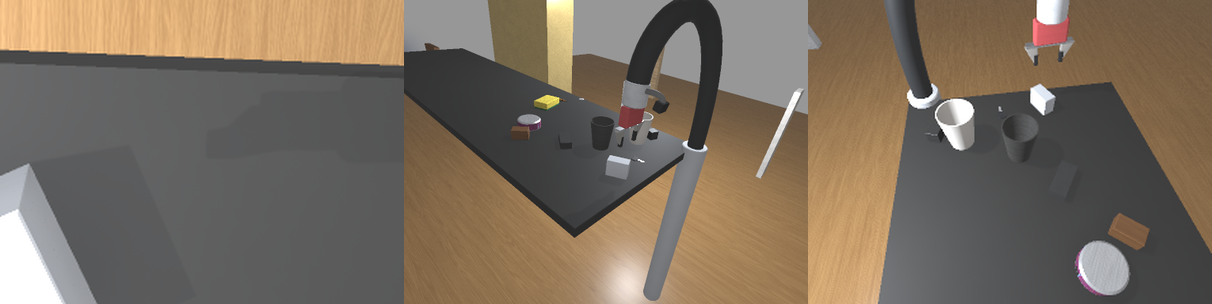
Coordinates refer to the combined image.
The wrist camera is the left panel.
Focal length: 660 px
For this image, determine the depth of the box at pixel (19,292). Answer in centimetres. The depth is 19.7 centimetres.
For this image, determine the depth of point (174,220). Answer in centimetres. The depth is 25.7 centimetres.
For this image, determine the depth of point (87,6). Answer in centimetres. The depth is 107.2 centimetres.
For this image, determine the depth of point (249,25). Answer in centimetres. The depth is 113.3 centimetres.
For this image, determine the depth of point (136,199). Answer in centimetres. The depth is 25.1 centimetres.
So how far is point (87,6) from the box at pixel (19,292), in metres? 0.930 metres
